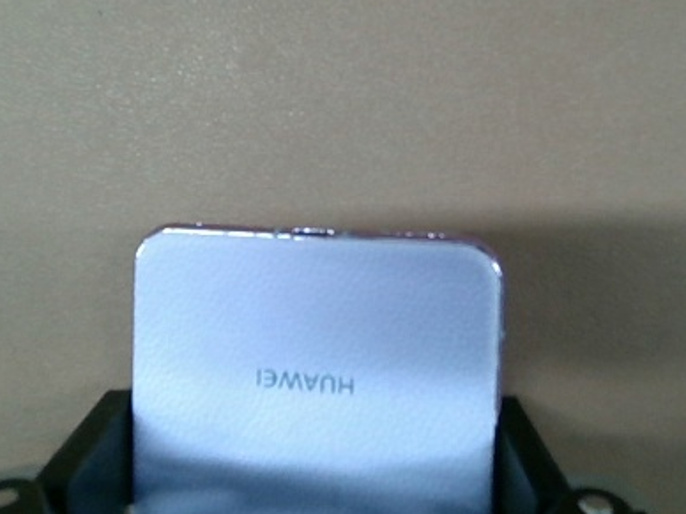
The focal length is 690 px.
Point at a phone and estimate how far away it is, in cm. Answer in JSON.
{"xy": [315, 366], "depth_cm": 13.8}
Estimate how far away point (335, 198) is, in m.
0.154
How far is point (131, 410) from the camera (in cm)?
14.5
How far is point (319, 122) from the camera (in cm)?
15.4
